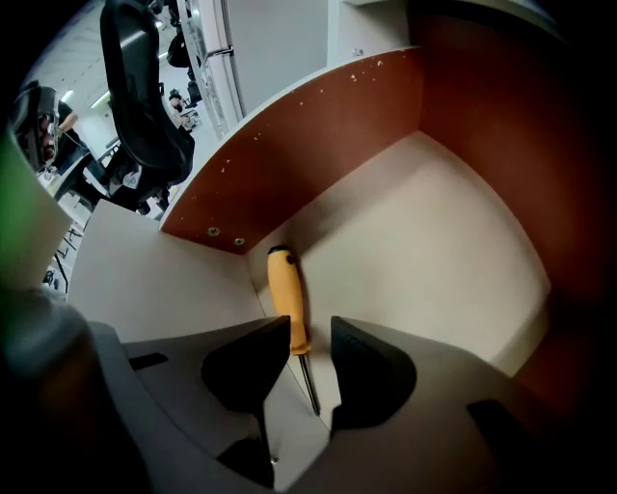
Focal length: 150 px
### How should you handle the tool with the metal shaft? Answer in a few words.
Grip it firmly by the handle.

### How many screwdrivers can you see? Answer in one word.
One

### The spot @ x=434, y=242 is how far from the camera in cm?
10.9 centimeters from the camera.

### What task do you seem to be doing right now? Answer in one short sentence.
I seem to be reaching in to pick up a screwdriver.

